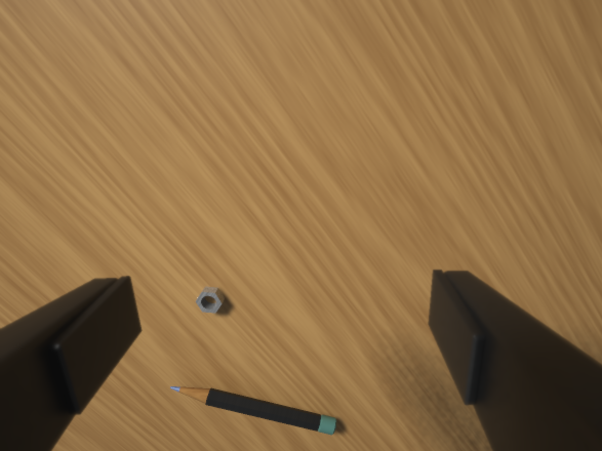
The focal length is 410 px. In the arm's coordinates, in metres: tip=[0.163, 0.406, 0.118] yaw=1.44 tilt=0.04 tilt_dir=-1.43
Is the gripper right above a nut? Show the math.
Nut: pixel (205, 303)
Going straight down, the gripper lands at: (311, 186)
Gap right in the picture ≈ -0.062 m
Gap up in the picture ≈ -0.067 m
Picture right, in the arm's axes = (cos(yaw), sin(yaw)) = (cos(1.44), sin(1.44)) = (0.130, 0.991)
Picture up, in the arm's axes = (-sin(yaw), cos(yaw)) = (-0.991, 0.130)
Move = gap right × picture right + gap up × picture up = -0.062 × (0.130, 0.991) + (-0.067) × (-0.991, 0.130) = (0.058, -0.070) m
New position = tip + move = (0.163, 0.406) + (0.058, -0.070) = (0.221, 0.336) m
Length of the move = √(0.058² + (-0.070)²) = 0.091 m
Lined up (within 0.02 m)? 0.091 ≥ 0.02, so no
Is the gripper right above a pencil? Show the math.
Pencil: pixel (262, 409)
Going straight down, the gripper lands at: (311, 186)
Gap right in the picture ≈ -0.034 m
Gap up in the picture ≈ -0.138 m
Picture right, in the arm's axes = (cos(yaw), sin(yaw)) = (cos(1.44), sin(1.44)) = (0.130, 0.991)
Picture up, in the arm's axes = (-sin(yaw), cos(yaw)) = (-0.991, 0.130)
Move = gap right × picture right + gap up × picture up = -0.034 × (0.130, 0.991) + (-0.138) × (-0.991, 0.130) = (0.132, -0.052) m
New position = tip + move = (0.163, 0.406) + (0.132, -0.052) = (0.295, 0.354) m
Length of the move = √(0.132² + (-0.052)²) = 0.142 m
Lined up (within 0.02 m)? 0.142 ≥ 0.02, so no
